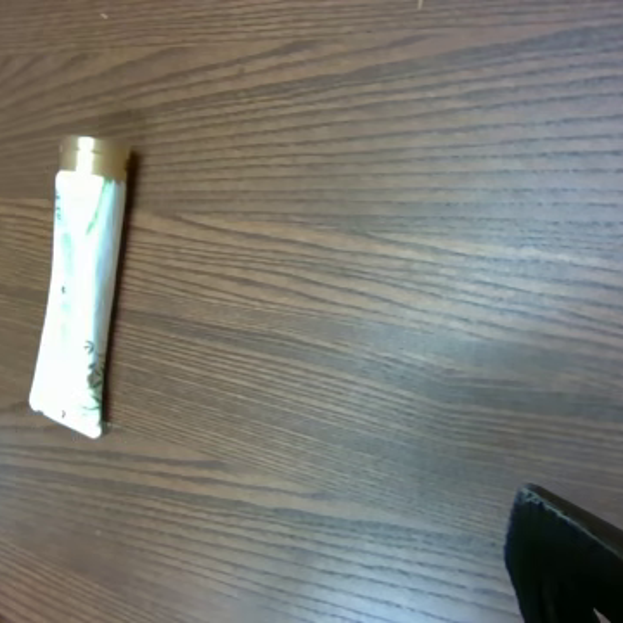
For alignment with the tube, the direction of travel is left.
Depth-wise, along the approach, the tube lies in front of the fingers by 29.2 cm.
